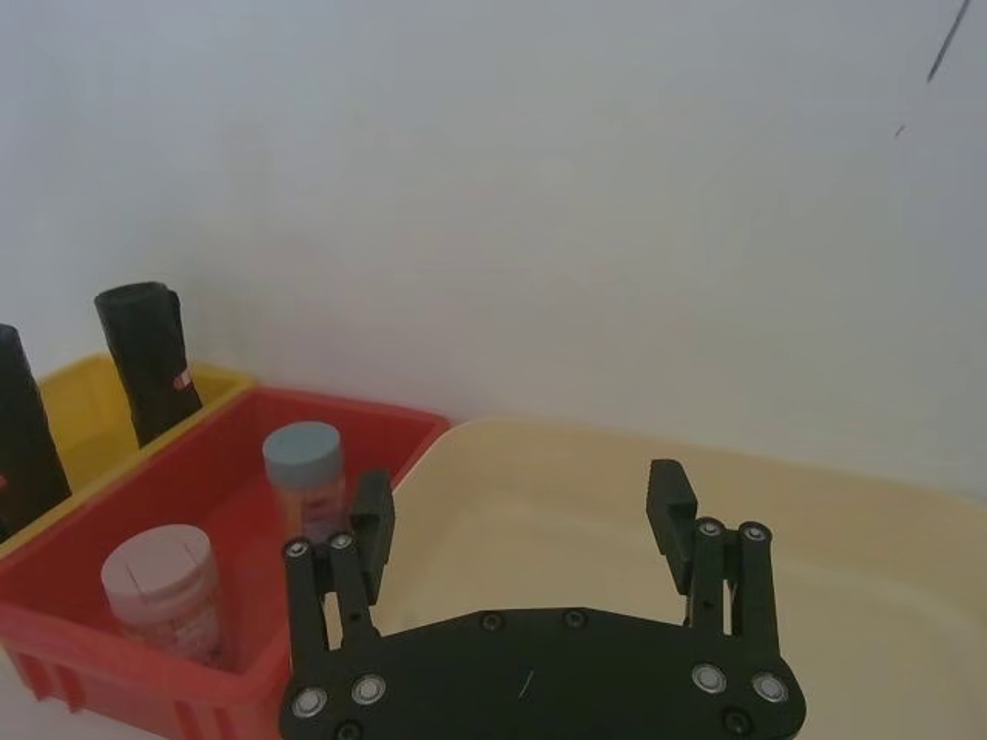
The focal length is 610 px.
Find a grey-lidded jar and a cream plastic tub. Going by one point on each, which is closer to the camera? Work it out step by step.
Grey-lidded jar: at (303, 454), depth ≈ 38.4 cm
Cream plastic tub: at (522, 512), depth ≈ 44.7 cm
Compare the depths: 38.4 < 44.7
Closer to the camera: grey-lidded jar
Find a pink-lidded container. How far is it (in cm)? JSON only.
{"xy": [159, 577], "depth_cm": 29.0}
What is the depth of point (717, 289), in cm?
36.3
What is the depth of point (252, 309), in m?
0.49
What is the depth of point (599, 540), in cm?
42.6
